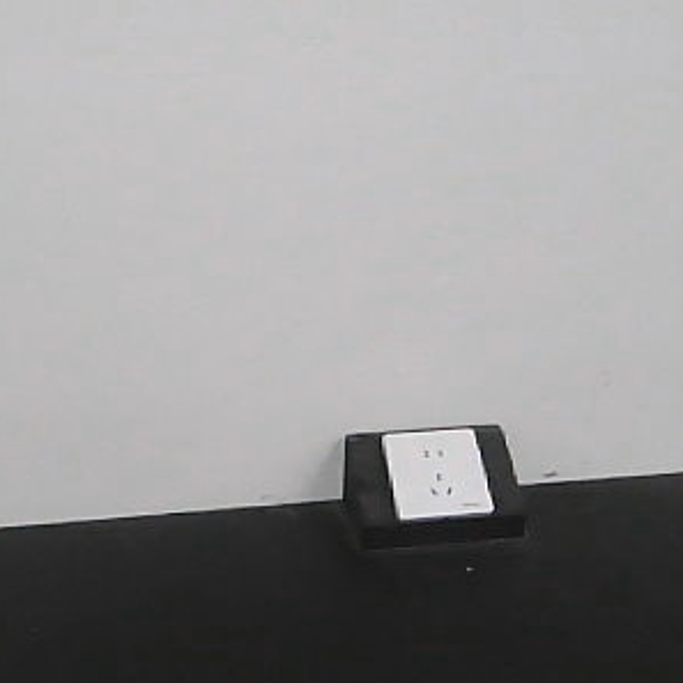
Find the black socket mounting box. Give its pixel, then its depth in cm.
(426, 486), 98.4 cm
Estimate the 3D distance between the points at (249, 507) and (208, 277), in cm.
22.1
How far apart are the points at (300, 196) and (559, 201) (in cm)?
22.5
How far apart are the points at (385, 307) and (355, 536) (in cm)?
20.3
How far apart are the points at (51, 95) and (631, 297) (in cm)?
52.7
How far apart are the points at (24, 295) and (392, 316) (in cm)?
31.3
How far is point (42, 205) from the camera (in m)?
0.895
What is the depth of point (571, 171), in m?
0.960
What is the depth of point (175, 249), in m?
0.934
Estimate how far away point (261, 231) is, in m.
0.940
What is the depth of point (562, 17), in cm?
90.8
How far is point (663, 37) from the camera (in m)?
0.931
